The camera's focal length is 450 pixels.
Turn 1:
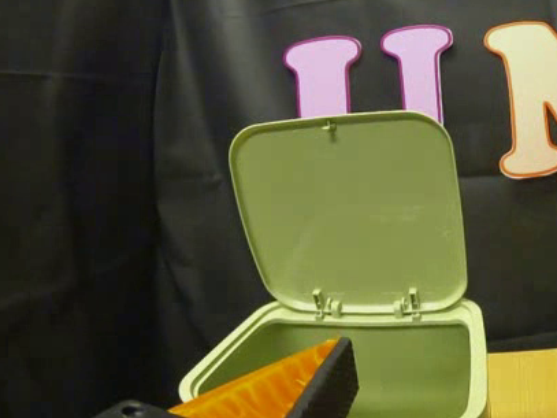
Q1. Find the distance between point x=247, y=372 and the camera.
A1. The camera is 34.2 cm from point x=247, y=372.

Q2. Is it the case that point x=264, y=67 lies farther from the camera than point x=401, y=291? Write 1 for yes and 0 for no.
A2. 1

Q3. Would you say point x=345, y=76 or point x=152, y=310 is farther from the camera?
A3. point x=152, y=310

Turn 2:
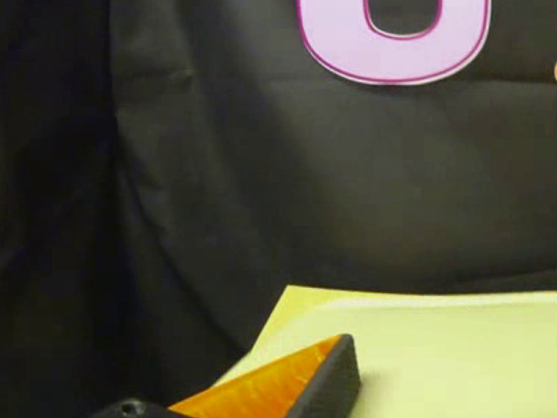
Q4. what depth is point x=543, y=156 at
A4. About 50.4 cm from the camera.

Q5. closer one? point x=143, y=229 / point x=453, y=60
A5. Point x=453, y=60 is nearer.

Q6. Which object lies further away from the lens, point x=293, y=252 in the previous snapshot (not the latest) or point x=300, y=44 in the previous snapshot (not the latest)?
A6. It would be point x=300, y=44 in the previous snapshot (not the latest).

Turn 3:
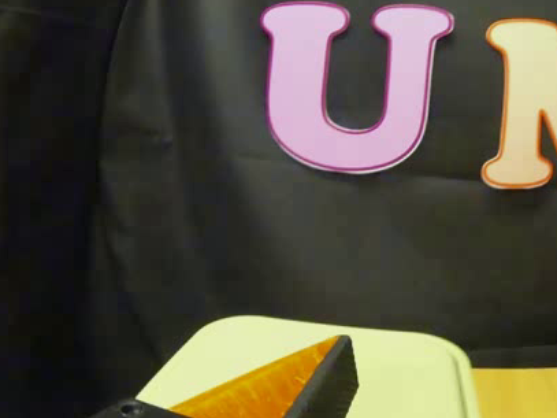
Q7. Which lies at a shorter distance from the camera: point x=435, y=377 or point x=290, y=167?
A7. Point x=435, y=377, it seems.

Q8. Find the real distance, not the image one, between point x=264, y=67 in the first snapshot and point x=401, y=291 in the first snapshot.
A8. Around 56.5 cm, point to point.

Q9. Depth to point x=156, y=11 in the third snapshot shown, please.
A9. Roughly 70.4 cm.

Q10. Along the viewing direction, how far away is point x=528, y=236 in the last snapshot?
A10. I'd say 57.8 cm.

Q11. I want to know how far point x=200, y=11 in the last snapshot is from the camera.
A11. The depth is 67.2 cm.

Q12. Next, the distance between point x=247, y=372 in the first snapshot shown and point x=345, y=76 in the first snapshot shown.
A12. I'd say 54.7 cm.

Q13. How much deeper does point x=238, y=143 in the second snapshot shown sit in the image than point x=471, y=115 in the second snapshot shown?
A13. Looks like 18.1 cm.

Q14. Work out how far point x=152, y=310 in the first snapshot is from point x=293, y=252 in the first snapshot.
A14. Roughly 62.1 cm in a straight line.

